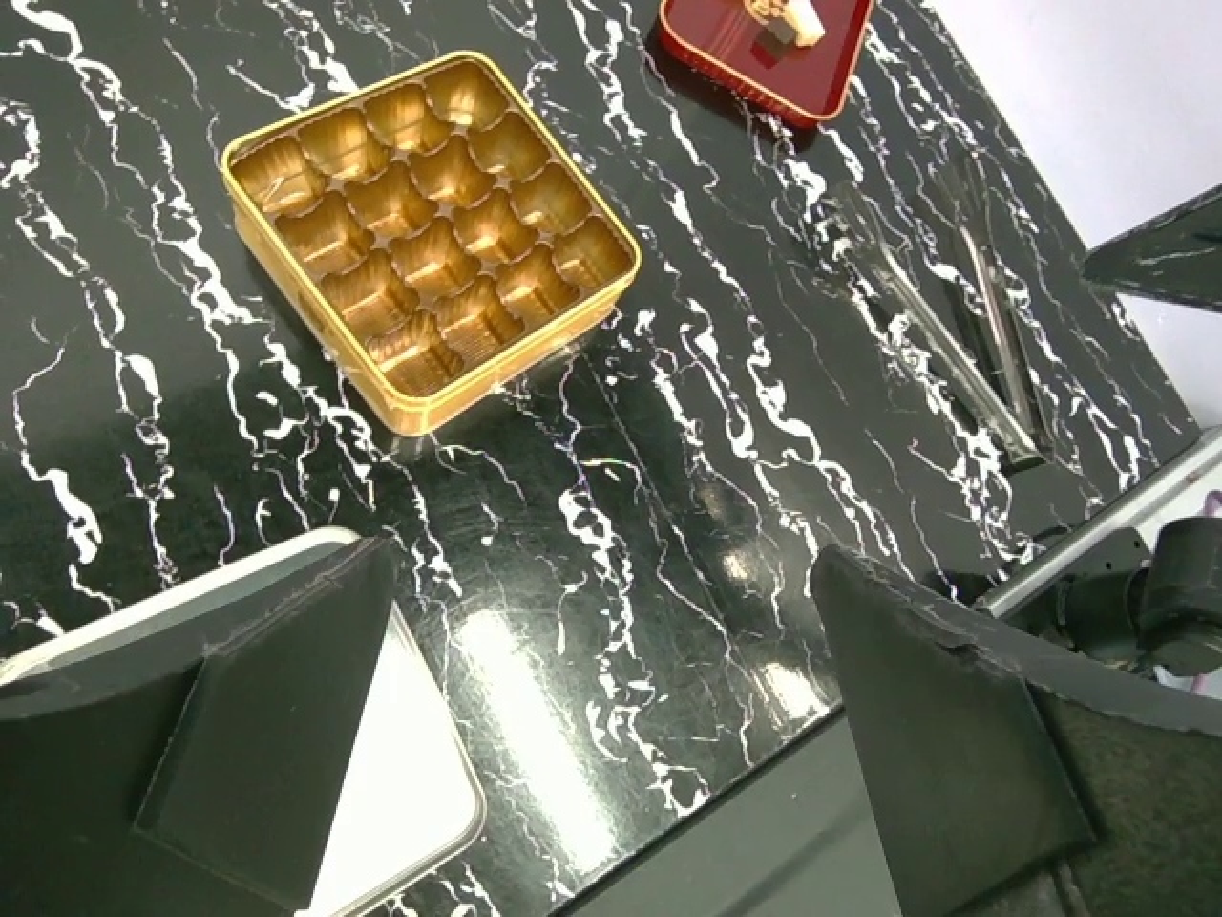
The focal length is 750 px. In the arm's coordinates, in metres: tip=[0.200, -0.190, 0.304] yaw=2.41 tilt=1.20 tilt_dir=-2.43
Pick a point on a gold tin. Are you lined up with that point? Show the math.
Gold tin: at (422, 218)
Where the gripper would land, going straight down: (445, 655)
Gap right in the picture ≈ -0.038 m
Gap up in the picture ≈ 0.251 m
Picture right, in the arm's axes = (cos(yaw), sin(yaw)) = (cos(2.41), sin(2.41)) = (-0.744, 0.668)
Picture up, in the arm's axes = (-sin(yaw), cos(yaw)) = (-0.668, -0.744)
Move = gap right · picture right + gap up · picture up = -0.038 · (-0.744, 0.668) + 0.251 · (-0.668, -0.744) = (-0.139, -0.212) m
Target = tip + move = (0.200, -0.190) + (-0.139, -0.212) = (0.061, -0.402) m
Length of the move = √((-0.139)² + (-0.212)²) = 0.254 m
Lined up (within 0.02 m)? 0.254 ≥ 0.02, so no
